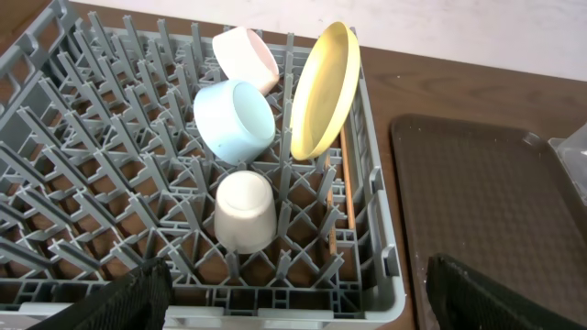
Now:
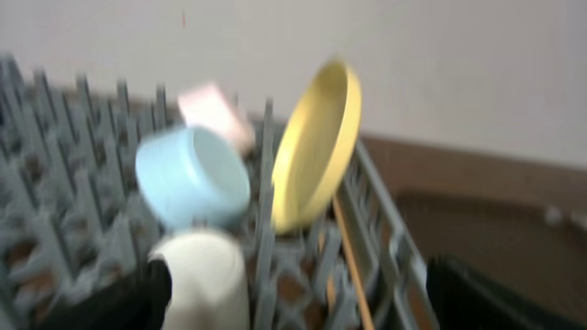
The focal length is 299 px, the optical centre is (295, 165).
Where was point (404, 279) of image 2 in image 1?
[374, 199]
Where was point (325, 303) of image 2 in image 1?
[325, 205]
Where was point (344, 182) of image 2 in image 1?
[350, 115]
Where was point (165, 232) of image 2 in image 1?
[218, 158]
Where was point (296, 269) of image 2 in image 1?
[307, 182]
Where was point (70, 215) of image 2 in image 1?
[151, 140]
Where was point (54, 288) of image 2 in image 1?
[158, 192]
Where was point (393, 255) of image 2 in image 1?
[370, 182]
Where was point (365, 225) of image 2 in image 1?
[359, 154]
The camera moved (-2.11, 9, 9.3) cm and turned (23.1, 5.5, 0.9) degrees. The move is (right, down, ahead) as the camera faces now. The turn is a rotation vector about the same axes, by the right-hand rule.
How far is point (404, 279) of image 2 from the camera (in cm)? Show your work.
Same point in image 1: (374, 199)
Lens distortion: small
Corrected for the turn = (374, 199) rotated by (-23.1, -5.5, -0.9) degrees = (354, 331)
Parallax in y = 331 − 279 = 52 px
Pixels from centre = 331 − 165 = 166 px
Depth = (focal length × move down − pixels from centre × move ahead) / parallax = (299 × 9 − 166 × 9.3) / 52 = (2691 − 1543.8) / 52 = 1147.2 / 52 = 22.1 cm
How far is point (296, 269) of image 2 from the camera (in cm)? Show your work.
Same point in image 1: (307, 182)
Lens distortion: small
Corrected for the turn = (307, 182) rotated by (-23.1, -5.5, -0.9) degrees = (279, 313)
Parallax in y = 313 − 269 = 44 px
Pixels from centre = 313 − 165 = 148 px
Depth = (focal length × move down − pixels from centre × move ahead) / parallax = (299 × 9 − 148 × 9.3) / 44 = (2691 − 1376.4) / 44 = 1314.6 / 44 = 29.9 cm
